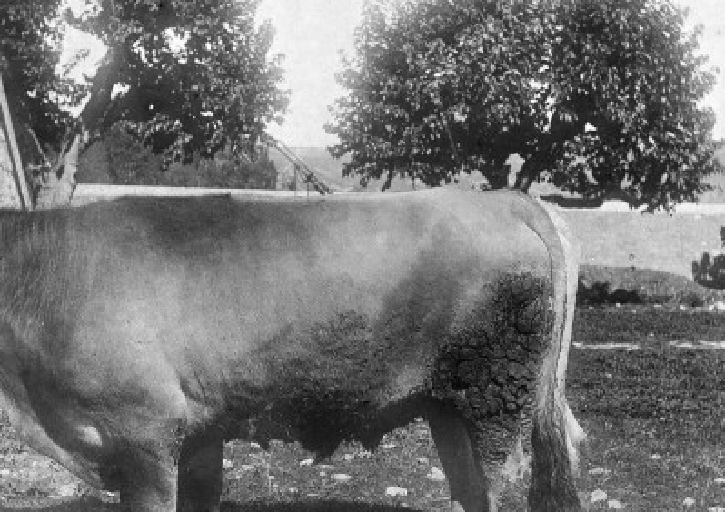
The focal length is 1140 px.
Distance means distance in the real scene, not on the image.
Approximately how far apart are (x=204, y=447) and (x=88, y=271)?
4.22ft

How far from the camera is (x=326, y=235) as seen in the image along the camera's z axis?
6135mm

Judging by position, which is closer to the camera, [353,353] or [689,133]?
[353,353]

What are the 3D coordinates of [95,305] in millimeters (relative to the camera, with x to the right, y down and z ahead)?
(-1362, 255, 5795)

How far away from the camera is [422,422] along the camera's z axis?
36.7ft

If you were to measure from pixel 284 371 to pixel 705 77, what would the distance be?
26.3m

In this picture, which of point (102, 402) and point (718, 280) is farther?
point (718, 280)

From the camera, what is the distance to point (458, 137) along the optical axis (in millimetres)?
29729

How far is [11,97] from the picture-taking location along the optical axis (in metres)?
25.0

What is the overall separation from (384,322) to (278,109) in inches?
852

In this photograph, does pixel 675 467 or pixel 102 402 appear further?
pixel 675 467

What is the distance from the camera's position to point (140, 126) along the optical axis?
1086 inches

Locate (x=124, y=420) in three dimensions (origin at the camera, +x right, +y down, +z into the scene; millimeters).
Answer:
(-1197, 826, 5713)

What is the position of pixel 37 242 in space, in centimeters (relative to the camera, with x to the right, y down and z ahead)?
(-173, -7, 604)

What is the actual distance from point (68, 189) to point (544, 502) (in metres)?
19.0

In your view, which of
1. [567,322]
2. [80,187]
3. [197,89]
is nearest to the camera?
[567,322]

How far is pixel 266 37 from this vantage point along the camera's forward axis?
2646 centimetres

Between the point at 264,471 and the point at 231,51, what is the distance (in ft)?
58.6

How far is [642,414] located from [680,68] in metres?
19.1

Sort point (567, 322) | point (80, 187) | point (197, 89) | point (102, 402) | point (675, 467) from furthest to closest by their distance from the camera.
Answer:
point (80, 187) > point (197, 89) > point (675, 467) > point (567, 322) > point (102, 402)

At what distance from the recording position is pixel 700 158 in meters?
30.5

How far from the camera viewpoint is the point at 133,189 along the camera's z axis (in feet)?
108

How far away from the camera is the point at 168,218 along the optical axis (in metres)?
6.15
